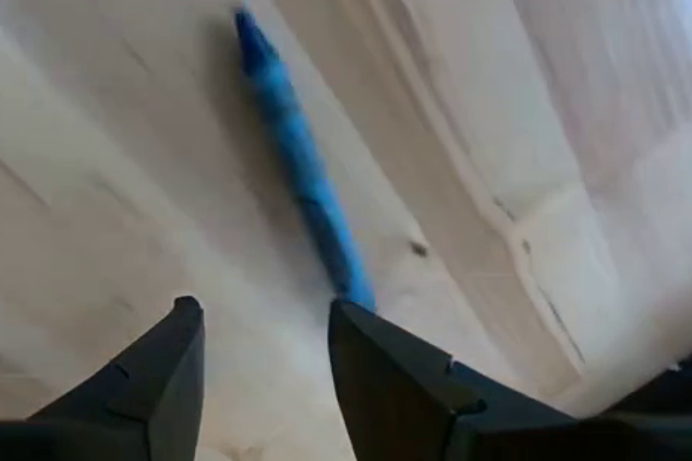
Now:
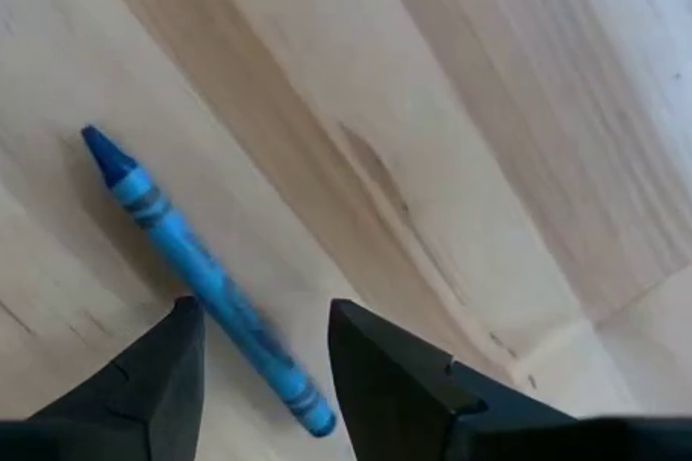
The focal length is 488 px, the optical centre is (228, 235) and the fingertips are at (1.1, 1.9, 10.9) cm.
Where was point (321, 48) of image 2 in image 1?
out of view
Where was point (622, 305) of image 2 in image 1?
[615, 169]
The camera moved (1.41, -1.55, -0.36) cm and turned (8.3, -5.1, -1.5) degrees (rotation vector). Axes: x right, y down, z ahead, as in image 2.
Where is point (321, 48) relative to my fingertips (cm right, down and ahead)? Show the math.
Match in image 1: out of view, so can't triangulate
Depth ≈ 10.1 cm
Right of the camera = (x − centre x) × depth ÷ focal length = (321 − 228) × 10.1 ÷ 488 = 1.9 cm
Down from the camera = (y − centre y) × depth ÷ focal length = (48 − 235) × 10.1 ÷ 488 = -3.9 cm
Offset = (right, down, depth) − fingertips = (1.9, -3.9, 10.1) − (1.1, 1.9, 10.9) = (0.8, -5.8, -0.8) cm
Is that point where the fingertips would close? no
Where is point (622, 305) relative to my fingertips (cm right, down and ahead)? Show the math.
Match in image 1: (615, 169)
Lens distortion: small
Without the rotation = (615, 169) rotated by (-8.3, 5.1, 1.5) degrees = (689, 249)
Disparity in x = 689 − 622 = 67 px
Pixels from centre = 689 − 228 = 461 px
Depth = (focal length × move right − pixels from centre × move ahead) ÷ disparity = (488 × 1.41 − 461 × (-0.36)) ÷ 67 = (688.08 − (-165.96)) ÷ 67 = 854.04 ÷ 67 = 12.7 cm
Right of the camera ≈ 10.4 cm
Down from the camera ≈ 1.9 cm
Offset = (right, down, depth) − fingertips = (10.4, 1.9, 12.7) − (1.1, 1.9, 10.9) = (9.3, 0.0, 1.8) cm
Is that point where the fingertips would close? no
